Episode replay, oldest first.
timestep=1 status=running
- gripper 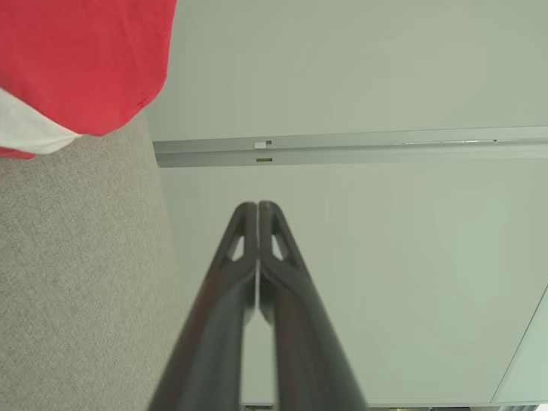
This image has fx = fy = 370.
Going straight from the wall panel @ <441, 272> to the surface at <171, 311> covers 75.9 cm.
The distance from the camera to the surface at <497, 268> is 96.2 cm.
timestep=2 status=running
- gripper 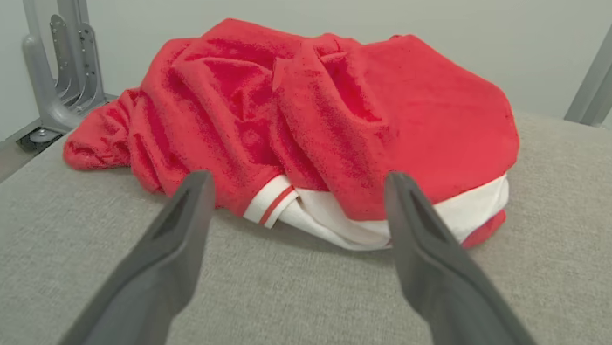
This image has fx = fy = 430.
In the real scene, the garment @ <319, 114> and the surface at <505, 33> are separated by 62.3 cm, point to point.
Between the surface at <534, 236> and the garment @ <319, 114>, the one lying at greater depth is the surface at <534, 236>.
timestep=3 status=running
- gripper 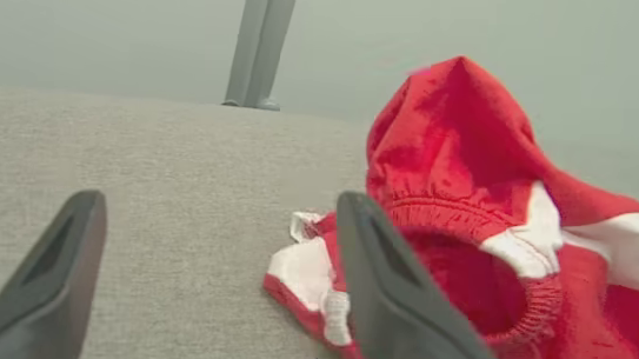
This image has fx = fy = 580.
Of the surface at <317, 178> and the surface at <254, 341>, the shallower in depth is the surface at <254, 341>.
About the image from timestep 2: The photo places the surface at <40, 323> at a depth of 20.7 cm.
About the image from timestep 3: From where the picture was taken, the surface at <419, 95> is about 28.9 cm away.
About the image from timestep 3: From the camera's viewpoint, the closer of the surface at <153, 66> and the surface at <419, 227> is the surface at <419, 227>.
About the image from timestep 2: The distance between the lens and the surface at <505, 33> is 73.1 cm.
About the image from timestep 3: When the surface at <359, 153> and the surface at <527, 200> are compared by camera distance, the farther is the surface at <359, 153>.
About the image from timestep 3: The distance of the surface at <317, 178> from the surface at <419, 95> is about 12.6 cm.
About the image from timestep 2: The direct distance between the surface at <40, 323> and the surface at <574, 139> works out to 46.2 cm.
